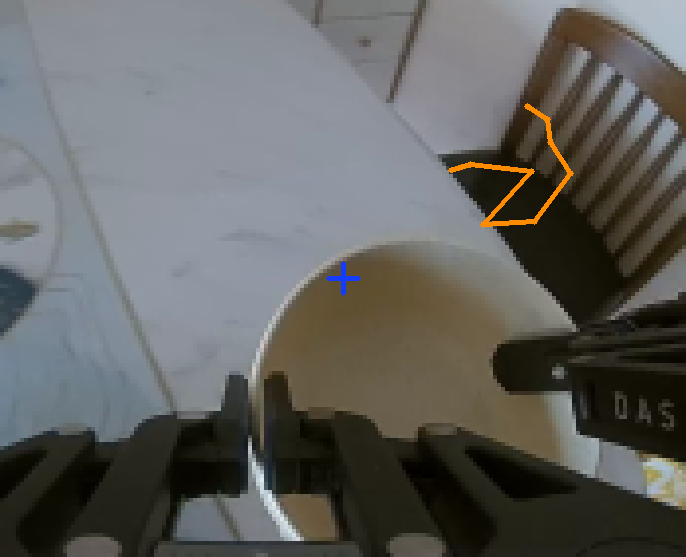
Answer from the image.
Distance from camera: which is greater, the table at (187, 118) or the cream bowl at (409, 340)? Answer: The table
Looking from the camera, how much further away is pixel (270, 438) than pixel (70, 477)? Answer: ~3.2 cm
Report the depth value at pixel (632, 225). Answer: ~95.9 cm
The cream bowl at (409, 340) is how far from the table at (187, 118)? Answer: ~34.9 cm
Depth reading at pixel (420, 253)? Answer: ~17.9 cm
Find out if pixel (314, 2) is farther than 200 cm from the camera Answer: No
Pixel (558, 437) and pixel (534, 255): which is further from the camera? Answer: Pixel (534, 255)
